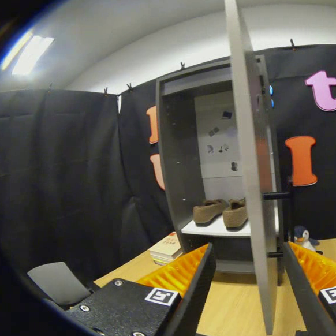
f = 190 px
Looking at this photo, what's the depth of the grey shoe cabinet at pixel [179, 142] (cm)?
73.4 centimetres
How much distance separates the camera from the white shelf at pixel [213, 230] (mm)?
598 millimetres
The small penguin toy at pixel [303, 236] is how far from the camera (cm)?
55.6 centimetres
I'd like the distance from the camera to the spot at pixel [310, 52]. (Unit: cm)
62.9 centimetres
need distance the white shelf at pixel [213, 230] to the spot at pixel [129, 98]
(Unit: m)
1.333 metres
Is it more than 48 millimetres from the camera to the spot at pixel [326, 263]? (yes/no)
yes
